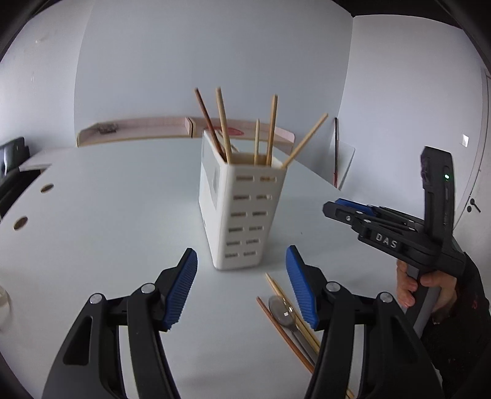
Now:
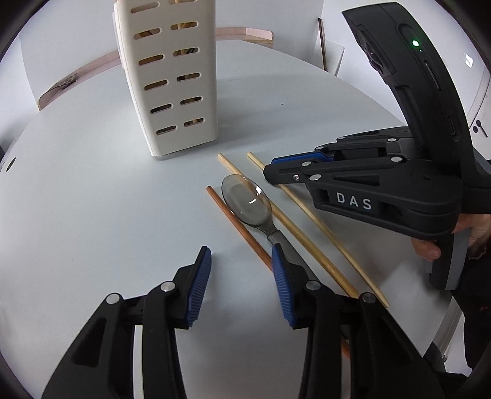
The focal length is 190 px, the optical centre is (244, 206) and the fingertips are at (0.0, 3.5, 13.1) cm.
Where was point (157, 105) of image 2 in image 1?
[233, 226]
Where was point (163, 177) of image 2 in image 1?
[223, 284]
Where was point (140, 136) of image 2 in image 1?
[201, 242]
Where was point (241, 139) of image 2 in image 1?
[274, 264]
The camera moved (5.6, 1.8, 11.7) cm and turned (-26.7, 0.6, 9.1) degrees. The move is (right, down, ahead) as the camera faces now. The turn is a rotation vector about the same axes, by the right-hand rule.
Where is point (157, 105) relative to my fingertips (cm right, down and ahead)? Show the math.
In image 1: (233, 226)
Lens distortion: too large to triangulate
Depth ≈ 15.4 cm
Right of the camera ≈ -8.6 cm
Down from the camera ≈ -10.0 cm
Offset = (right, down, depth) − fingertips = (-8.6, -10.0, 15.4) − (0.0, 3.5, 13.1) = (-8.6, -13.5, 2.3) cm
Between the fingers? no
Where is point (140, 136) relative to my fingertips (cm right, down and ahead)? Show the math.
In image 1: (201, 242)
Lens distortion: too large to triangulate
Depth ≈ 21.4 cm
Right of the camera ≈ -13.8 cm
Down from the camera ≈ -9.3 cm
Offset = (right, down, depth) − fingertips = (-13.8, -9.3, 21.4) − (0.0, 3.5, 13.1) = (-13.8, -12.8, 8.3) cm
Between the fingers? no
